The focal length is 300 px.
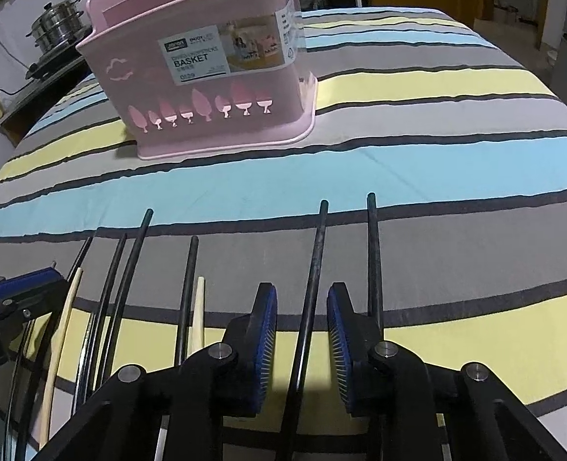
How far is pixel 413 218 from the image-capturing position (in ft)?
0.444

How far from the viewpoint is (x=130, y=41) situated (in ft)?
0.445

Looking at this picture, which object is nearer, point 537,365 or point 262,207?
point 537,365

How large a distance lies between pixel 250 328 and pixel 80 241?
0.534 feet

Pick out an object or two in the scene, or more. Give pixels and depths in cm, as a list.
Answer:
- striped tablecloth [448,163]: 14.8 cm
- black chopstick [313,280]: 13.1 cm

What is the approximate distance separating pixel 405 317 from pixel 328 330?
0.105 ft

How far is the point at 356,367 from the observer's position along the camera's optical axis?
0.242 ft

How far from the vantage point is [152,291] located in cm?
14.6

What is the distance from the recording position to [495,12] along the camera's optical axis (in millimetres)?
1896

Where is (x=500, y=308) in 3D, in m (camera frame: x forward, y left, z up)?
(0.101, -0.092, -0.035)

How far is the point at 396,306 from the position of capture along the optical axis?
0.116m

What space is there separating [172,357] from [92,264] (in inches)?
3.52

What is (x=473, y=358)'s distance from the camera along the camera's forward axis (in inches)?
3.72

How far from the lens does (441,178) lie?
14.3 centimetres

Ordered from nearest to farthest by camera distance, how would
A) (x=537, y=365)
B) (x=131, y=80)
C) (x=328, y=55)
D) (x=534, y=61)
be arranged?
(x=537, y=365) → (x=131, y=80) → (x=328, y=55) → (x=534, y=61)

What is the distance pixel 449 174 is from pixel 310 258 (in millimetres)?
88

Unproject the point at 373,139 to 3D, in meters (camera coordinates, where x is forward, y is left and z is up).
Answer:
(0.171, -0.055, 0.055)

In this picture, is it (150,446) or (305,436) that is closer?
(150,446)
